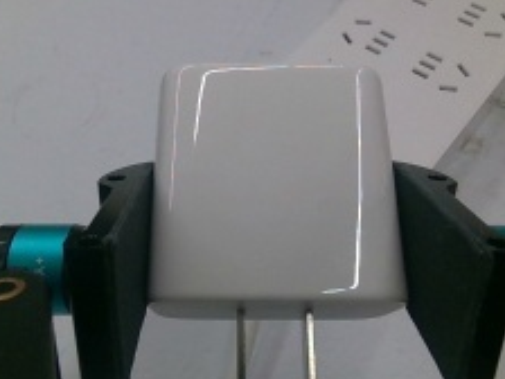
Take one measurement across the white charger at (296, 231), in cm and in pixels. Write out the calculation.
Actual size ≈ 4.7 cm
Edge pixels: (152, 231), (397, 231)
Apparent size = 397 − 152 = 245 px
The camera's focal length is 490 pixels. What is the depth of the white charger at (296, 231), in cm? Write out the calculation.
Distance = focal length × actual size ÷ apparent size = 490 × 4.7 ÷ 245 = 9.4 cm
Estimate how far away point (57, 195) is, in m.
0.25
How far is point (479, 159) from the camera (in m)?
0.23
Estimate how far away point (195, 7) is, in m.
0.31
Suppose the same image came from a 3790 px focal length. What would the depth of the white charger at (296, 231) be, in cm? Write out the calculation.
Distance = focal length × actual size ÷ apparent size = 3790 × 4.7 ÷ 245 = 72.7 cm
